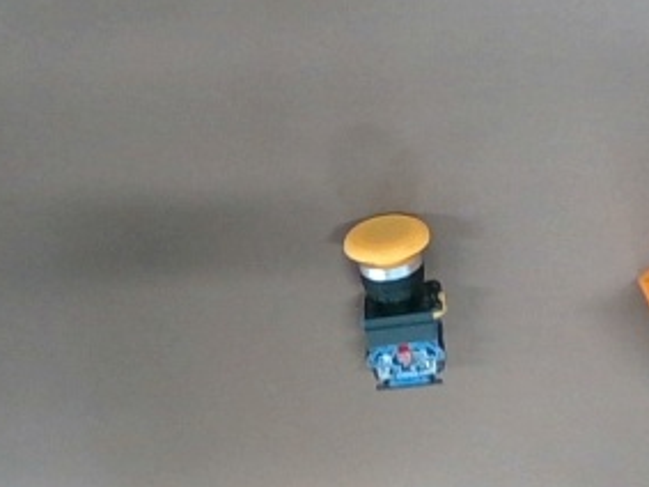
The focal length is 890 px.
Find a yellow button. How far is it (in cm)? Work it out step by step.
Pixel: (384, 240)
Opposite edges: (345, 241), (427, 241)
Size in pixels = 427 − 345 = 82 px
Real size ≈ 3.7 cm
Distance = focal length × real size / size in pixels = 890 × 3.7 / 82 = 40.2 cm
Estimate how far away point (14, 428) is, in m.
0.49
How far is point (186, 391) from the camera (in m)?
0.46
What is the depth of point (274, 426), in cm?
46.7
